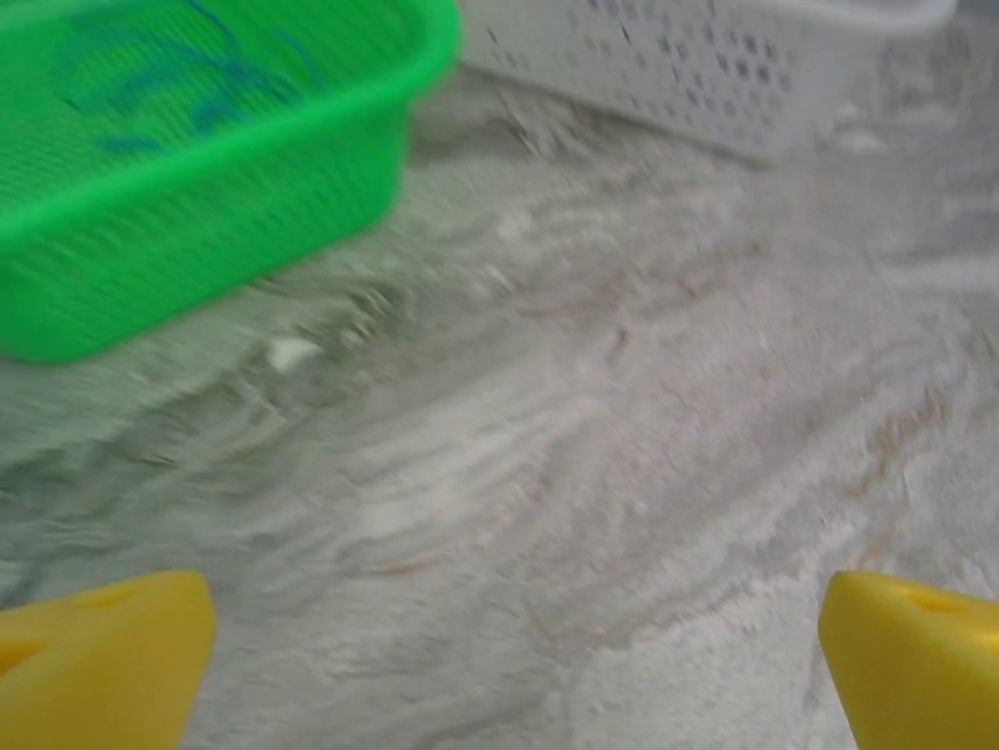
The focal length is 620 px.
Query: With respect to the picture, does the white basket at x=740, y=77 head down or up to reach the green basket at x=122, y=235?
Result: Down.
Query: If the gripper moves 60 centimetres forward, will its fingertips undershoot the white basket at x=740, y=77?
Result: No.
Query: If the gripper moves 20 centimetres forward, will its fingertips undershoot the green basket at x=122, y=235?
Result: No.
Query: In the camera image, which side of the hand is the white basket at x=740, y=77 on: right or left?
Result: Right.
